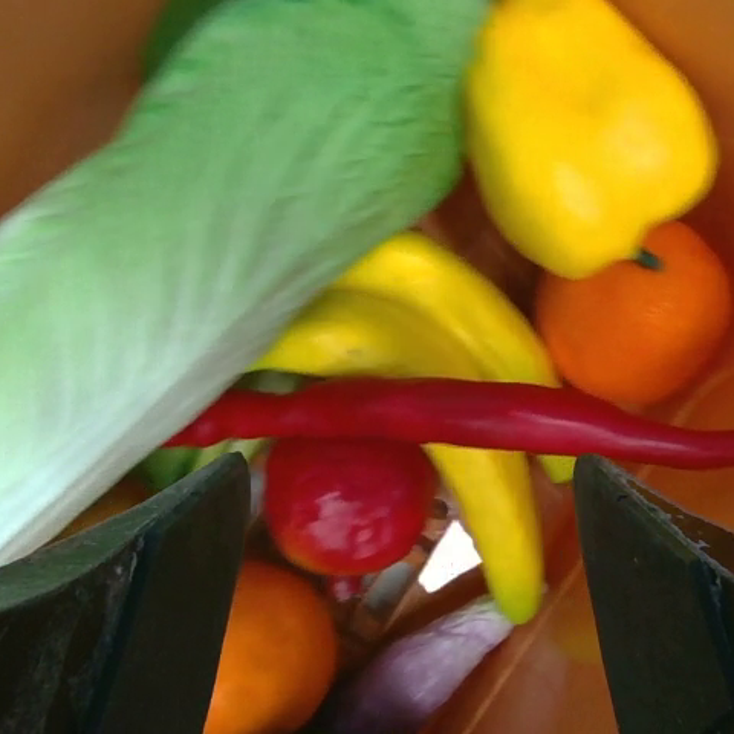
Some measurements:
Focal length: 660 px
[request] How far should the hand move laterally to line up with the long cabbage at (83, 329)?
[reply] left by 8.5 centimetres
[request] What's the camera depth reading for the long cabbage?
[reply] roughly 17.0 centimetres
[request] How far past the fingertips, in the pointing direction, is the yellow pepper?
[reply] roughly 9.5 centimetres
[request] Gripper needs to go left or right to reach the yellow pepper?
[reply] right
